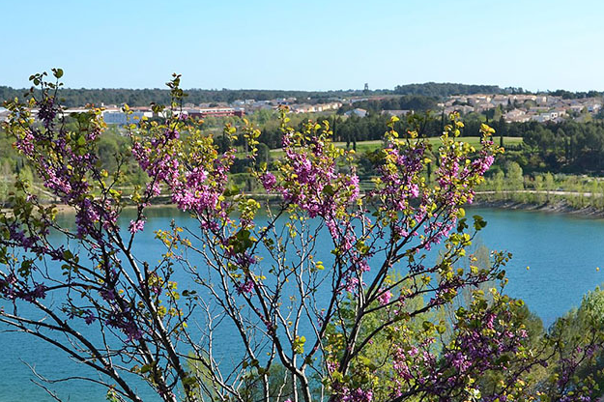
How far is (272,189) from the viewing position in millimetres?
5833

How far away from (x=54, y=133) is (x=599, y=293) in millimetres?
37236

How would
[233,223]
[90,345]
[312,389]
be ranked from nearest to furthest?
[90,345]
[233,223]
[312,389]

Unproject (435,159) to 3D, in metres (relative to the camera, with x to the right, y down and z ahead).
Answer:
(0.92, -0.28, 5.68)

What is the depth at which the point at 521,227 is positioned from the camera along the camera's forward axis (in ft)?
239

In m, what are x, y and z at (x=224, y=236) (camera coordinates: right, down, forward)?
(-0.50, 0.23, 5.57)

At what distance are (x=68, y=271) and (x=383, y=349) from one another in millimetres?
10939

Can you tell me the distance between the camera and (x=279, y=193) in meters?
5.81

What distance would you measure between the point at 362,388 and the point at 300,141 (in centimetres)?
174

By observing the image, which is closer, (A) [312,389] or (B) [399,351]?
(B) [399,351]

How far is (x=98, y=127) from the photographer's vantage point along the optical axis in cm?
512

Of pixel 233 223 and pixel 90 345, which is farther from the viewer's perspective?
pixel 233 223

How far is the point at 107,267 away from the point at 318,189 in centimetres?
148

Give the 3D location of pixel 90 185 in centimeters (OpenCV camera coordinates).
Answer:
(-125, -9, 515)

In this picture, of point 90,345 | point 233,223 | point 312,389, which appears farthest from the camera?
point 312,389

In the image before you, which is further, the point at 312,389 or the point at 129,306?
the point at 312,389

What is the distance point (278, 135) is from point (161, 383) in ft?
7.68

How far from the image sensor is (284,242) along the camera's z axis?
18.9ft

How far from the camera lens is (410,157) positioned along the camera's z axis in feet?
17.8

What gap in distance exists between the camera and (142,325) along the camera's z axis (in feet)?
16.9

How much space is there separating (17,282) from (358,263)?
2.00m

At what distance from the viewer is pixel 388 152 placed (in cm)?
533

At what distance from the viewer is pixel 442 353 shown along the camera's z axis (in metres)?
5.28
